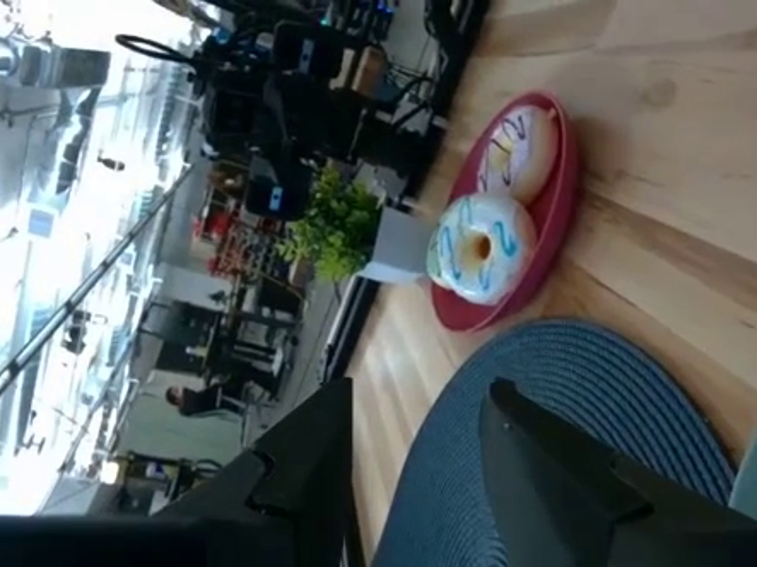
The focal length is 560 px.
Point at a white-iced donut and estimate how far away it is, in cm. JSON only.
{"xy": [486, 227], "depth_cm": 39.5}
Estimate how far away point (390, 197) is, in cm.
76.9
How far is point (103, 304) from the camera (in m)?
4.477
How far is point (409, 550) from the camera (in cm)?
46.6
